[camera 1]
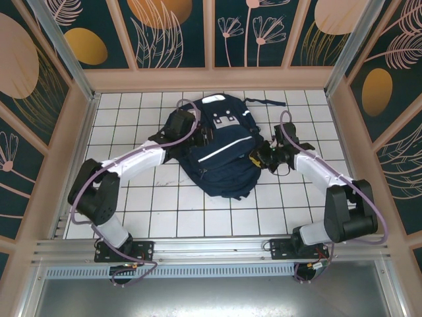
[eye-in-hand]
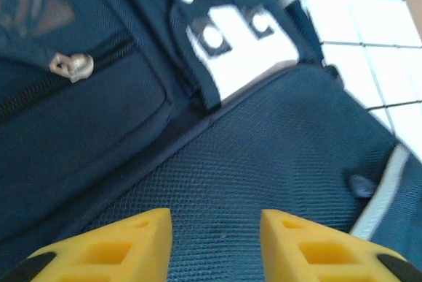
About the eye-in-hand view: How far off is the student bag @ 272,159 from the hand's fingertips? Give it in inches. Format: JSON {"estimate_in": 3}
